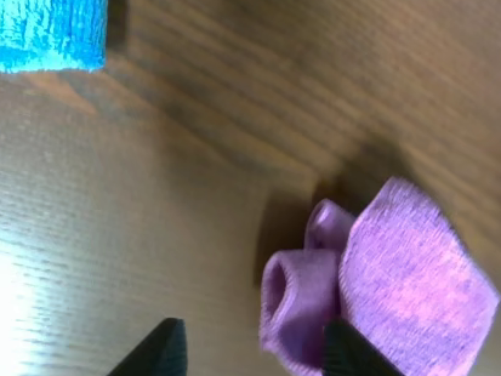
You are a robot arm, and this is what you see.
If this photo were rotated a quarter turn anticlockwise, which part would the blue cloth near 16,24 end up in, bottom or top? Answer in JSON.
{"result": "bottom"}
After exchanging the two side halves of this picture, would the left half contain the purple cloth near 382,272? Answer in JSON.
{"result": "yes"}
